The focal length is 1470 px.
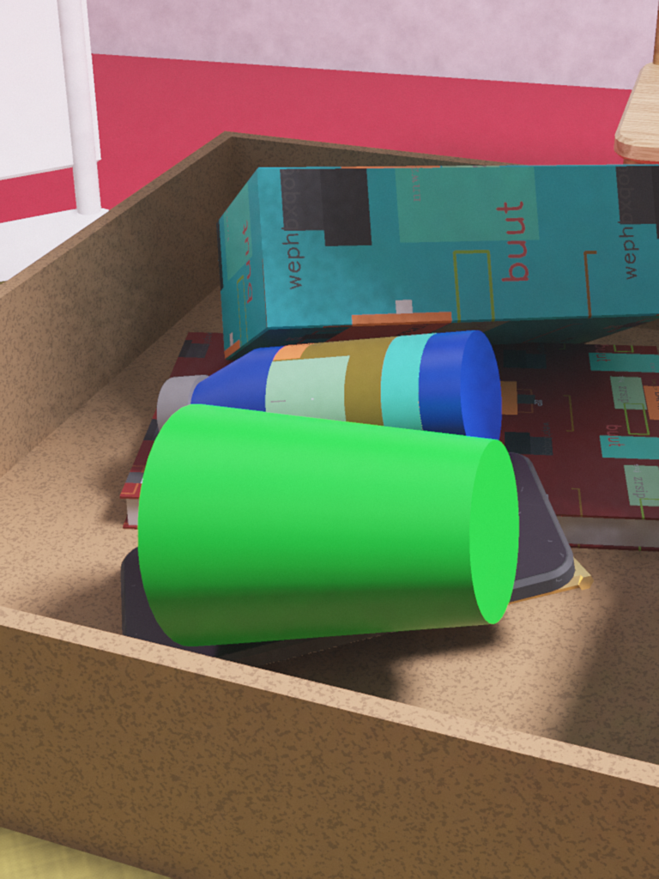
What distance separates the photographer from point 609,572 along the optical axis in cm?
52.6

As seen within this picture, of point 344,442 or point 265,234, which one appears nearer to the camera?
point 344,442

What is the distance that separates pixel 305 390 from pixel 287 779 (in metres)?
0.176

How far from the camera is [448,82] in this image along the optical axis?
3834 millimetres

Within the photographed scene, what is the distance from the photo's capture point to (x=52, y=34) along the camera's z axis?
1.628 meters

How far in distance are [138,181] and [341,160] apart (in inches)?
100.23

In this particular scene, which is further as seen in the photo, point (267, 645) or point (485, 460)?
point (267, 645)

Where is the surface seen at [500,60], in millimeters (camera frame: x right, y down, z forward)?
(446, -987, 3820)

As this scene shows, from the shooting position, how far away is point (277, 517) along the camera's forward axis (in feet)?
1.357

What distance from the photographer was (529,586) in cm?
46.4

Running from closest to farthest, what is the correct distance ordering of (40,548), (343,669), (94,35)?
(343,669) → (40,548) → (94,35)

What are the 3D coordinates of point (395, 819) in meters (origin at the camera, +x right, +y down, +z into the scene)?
(0.016, 0.094, 0.363)

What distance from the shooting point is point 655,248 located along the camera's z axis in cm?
59.3

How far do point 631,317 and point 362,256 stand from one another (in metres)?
0.115

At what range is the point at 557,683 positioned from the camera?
1.549 ft

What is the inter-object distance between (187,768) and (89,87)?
4.600 ft

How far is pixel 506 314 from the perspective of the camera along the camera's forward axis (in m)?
0.576
